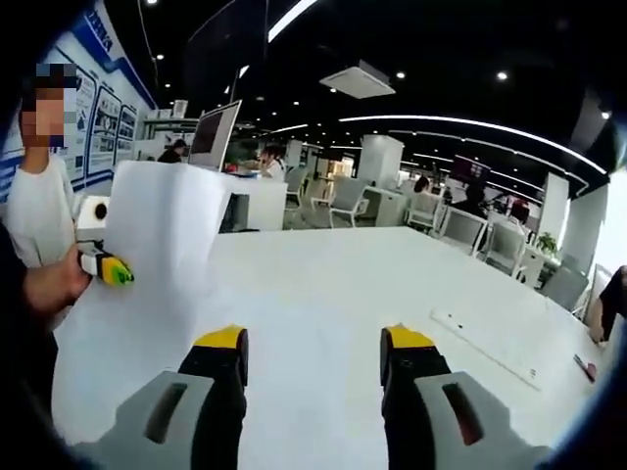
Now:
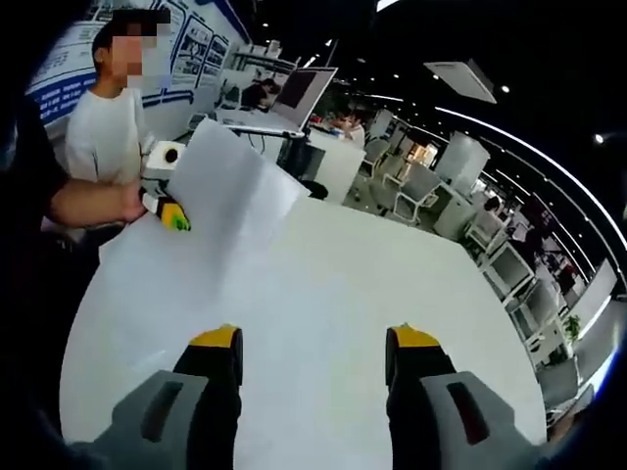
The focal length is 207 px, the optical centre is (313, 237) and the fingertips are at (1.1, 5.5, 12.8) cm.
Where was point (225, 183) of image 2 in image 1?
[155, 221]
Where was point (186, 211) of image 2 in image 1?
[126, 263]
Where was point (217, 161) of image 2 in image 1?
[143, 199]
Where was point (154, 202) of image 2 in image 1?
[92, 261]
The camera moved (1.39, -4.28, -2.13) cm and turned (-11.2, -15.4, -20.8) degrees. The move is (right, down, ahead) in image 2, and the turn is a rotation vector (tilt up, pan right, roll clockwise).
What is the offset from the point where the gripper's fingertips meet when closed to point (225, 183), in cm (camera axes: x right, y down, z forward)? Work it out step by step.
In image 1: (155, 221)
Lens distortion: too large to triangulate
Depth ≈ 19.5 cm
Right of the camera ≈ -9.1 cm
Down from the camera ≈ -5.6 cm
From the fingertips = (right, down, depth) - fingertips = (-9.1, -5.6, 19.5) - (1.1, 5.5, 12.8) = (-10.2, -11.1, 6.7) cm
Between the fingers? no
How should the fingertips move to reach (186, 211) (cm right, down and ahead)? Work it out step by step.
In image 1: (126, 263)
Lens distortion: too large to triangulate
Depth ≈ 22.7 cm
Right of the camera ≈ -16.3 cm
Down from the camera ≈ -3.3 cm
From the fingertips = (right, down, depth) - fingertips = (-16.3, -3.3, 22.7) - (1.1, 5.5, 12.8) = (-17.4, -8.8, 9.9) cm
Between the fingers? no
